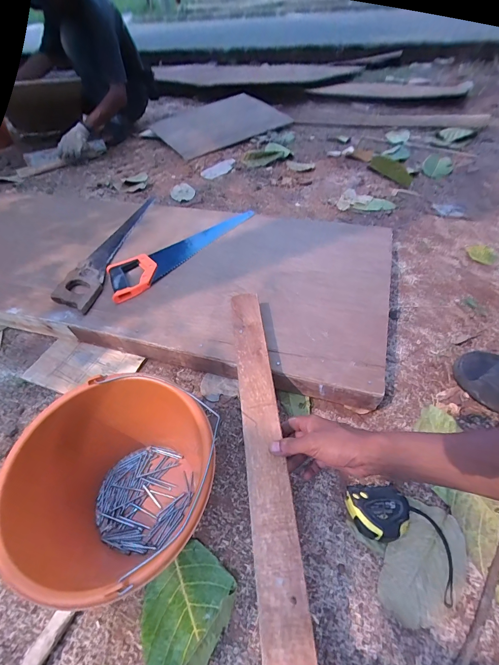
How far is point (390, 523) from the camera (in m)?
0.42
